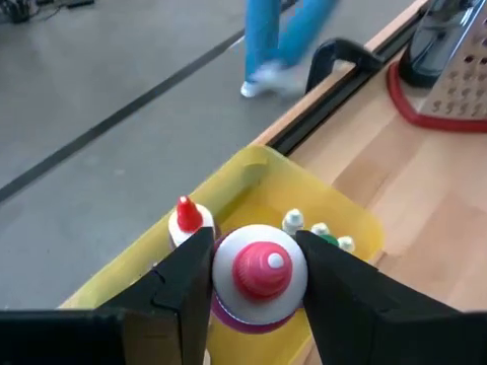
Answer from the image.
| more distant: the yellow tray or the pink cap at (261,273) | yellow tray |
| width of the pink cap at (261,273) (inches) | 0.6 |
